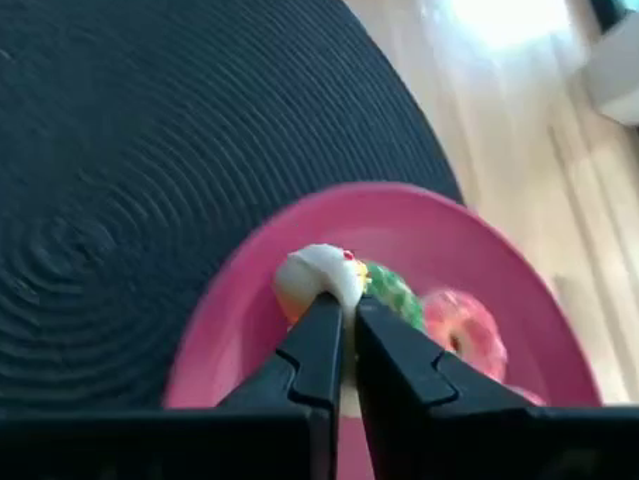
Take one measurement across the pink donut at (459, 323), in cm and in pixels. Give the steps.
Actual size ≈ 4.0 cm
Edge pixels: (423, 299), (505, 353)
Size in the image = √((505 - 423)² + (353 - 299)²) = 98 px
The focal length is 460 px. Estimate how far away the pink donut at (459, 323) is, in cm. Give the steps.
Depth = focal length · actual size / size in the image = 460 · 4.0 / 98 = 18.8 cm
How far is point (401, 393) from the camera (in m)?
0.065
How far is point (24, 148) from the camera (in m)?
0.143
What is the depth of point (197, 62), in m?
0.187
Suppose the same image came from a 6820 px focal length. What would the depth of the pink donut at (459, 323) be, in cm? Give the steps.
Depth = focal length · actual size / size in the image = 6820 · 4.0 / 98 = 278.4 cm
